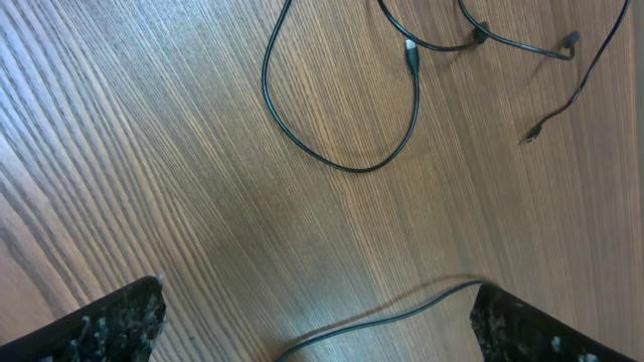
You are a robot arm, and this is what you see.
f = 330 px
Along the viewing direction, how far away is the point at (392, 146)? 11.7 inches.
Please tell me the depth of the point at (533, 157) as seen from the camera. 14.0 inches.
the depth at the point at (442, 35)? 11.4 inches.
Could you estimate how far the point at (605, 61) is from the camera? 14.1 inches.
